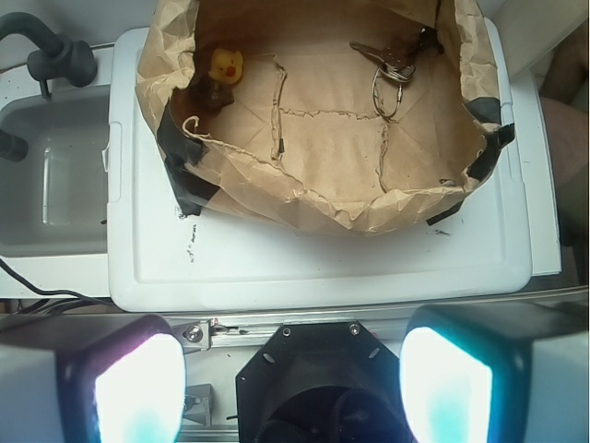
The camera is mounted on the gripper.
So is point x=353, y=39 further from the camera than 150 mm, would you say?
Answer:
yes
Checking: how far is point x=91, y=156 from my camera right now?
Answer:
303 mm
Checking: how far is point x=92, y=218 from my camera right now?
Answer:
297 mm
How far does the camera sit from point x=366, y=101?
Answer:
300 mm
